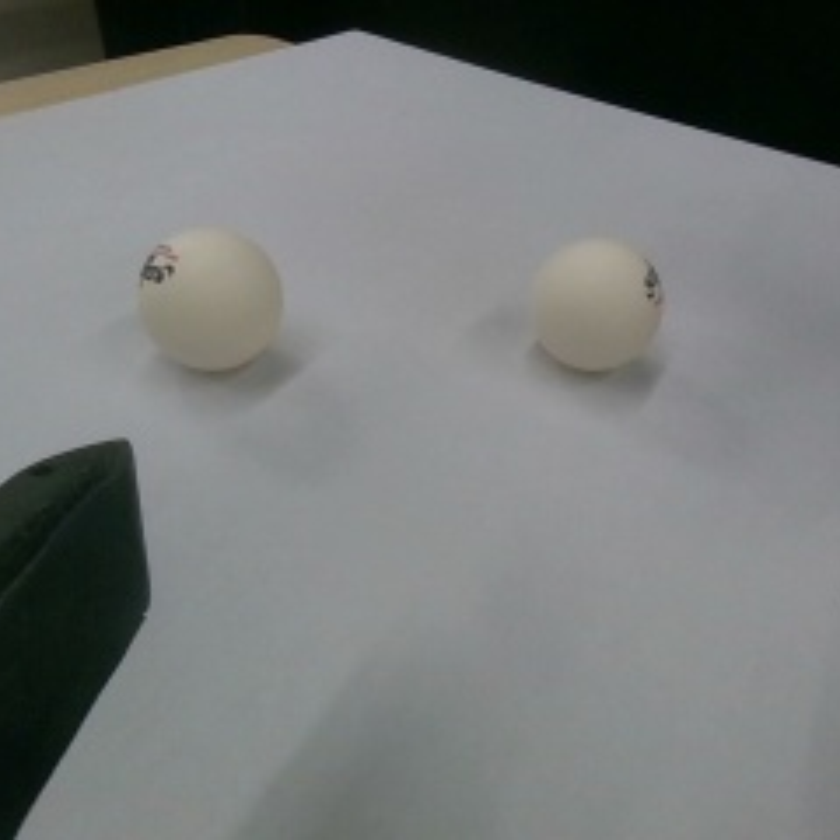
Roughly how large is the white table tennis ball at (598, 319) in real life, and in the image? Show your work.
Real span ≈ 3.8 cm
Edge pixels: (598, 239), (598, 369)
Span in pixels = 369 - 239 = 130 px
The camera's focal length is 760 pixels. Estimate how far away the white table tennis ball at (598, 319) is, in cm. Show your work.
Depth = focal length × real span / span in pixels = 760 × 3.8 / 130 = 22.2 cm
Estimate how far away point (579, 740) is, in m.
0.148
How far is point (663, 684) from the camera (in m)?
0.160
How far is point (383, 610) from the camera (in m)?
0.166
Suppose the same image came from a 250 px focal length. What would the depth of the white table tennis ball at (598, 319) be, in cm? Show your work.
Depth = focal length × real span / span in pixels = 250 × 3.8 / 130 = 7.3 cm
